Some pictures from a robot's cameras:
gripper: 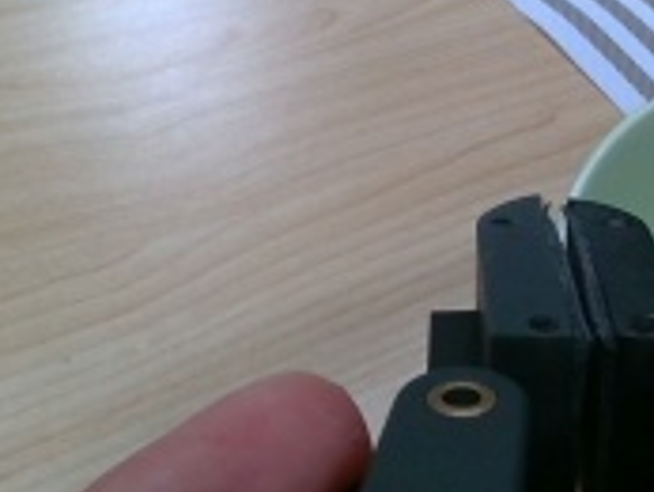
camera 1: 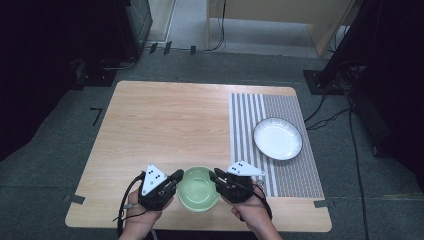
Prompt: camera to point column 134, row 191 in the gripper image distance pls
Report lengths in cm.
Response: 28.0 centimeters

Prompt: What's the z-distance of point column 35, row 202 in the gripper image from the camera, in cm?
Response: 27.7 centimeters

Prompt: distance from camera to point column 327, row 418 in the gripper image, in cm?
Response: 7.9 centimeters

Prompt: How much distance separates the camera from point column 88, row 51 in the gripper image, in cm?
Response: 32.7 centimeters

